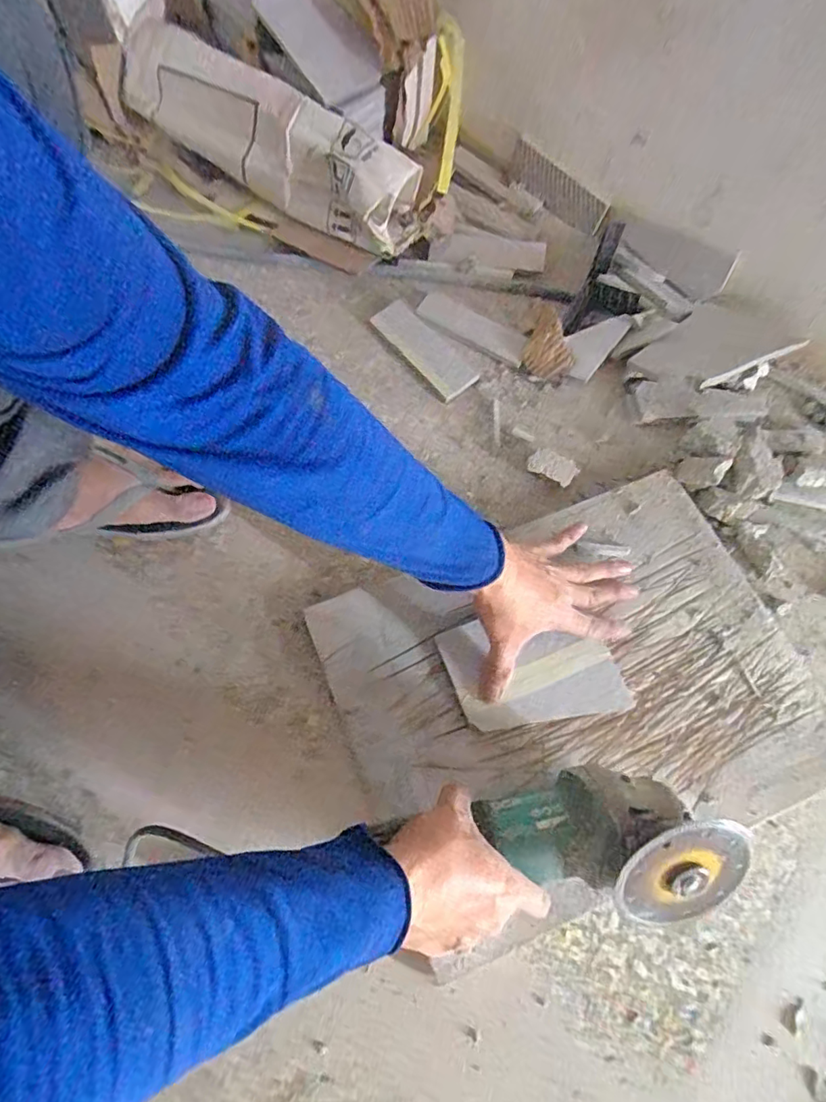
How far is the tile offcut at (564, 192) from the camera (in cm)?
72.9
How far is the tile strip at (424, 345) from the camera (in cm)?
65.3
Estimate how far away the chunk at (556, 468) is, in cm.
59.0
